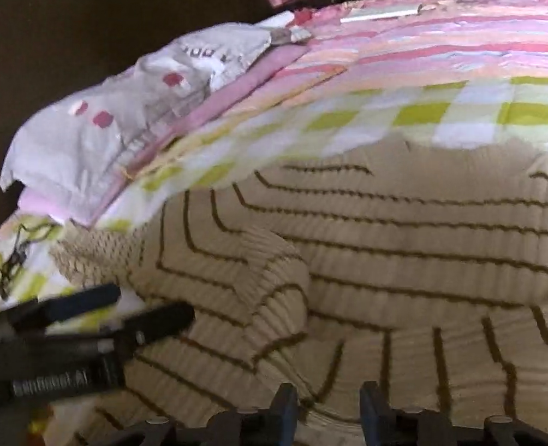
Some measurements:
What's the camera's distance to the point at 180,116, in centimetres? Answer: 71.0
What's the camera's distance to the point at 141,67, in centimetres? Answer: 76.6
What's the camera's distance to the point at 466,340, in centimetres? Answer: 17.8
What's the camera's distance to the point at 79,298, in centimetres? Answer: 25.8
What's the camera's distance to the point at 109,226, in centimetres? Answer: 52.0
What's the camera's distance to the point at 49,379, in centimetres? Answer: 13.5
